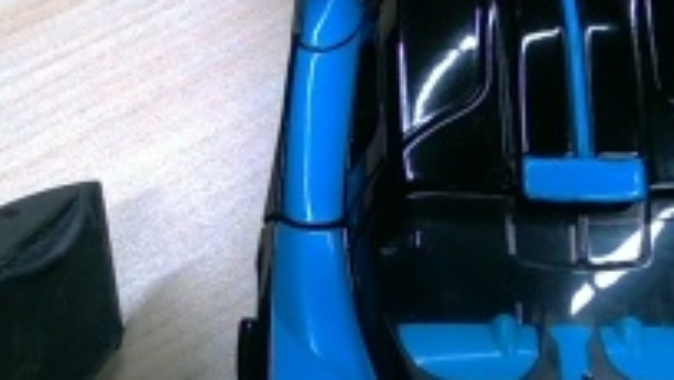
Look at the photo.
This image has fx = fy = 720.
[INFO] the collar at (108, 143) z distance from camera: Not in the image
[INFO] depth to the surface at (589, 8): 73 millimeters
